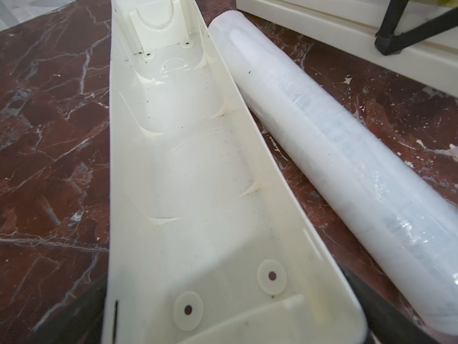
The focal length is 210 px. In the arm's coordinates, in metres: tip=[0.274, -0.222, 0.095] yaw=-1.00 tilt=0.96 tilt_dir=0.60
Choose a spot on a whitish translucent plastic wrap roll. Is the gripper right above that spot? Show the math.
Whitish translucent plastic wrap roll: pixel (452, 273)
Spot straight below the gripper: (231, 276)
Gap right in the picture ≈ 0.126 m
Gap up in the picture ≈ 0.001 m
Picture right, in the arm's axes = (cos(yaw), sin(yaw)) = (cos(-1.00), sin(-1.00)) = (0.540, -0.841)
Picture up, in the arm's axes = (-sin(yaw), cos(yaw)) = (0.841, 0.540)
Move = gap right * picture right + gap up * picture up = 0.126 * (0.540, -0.841) + 0.001 * (0.841, 0.540) = (0.069, -0.105) m
Goal = tip + move = (0.274, -0.222) + (0.069, -0.105) = (0.343, -0.327) m
Length of the move = sqrt(0.069^2 + (-0.105)^2) = 0.126 m
Lined up (within 0.02 m)? 0.126 >= 0.02, so no
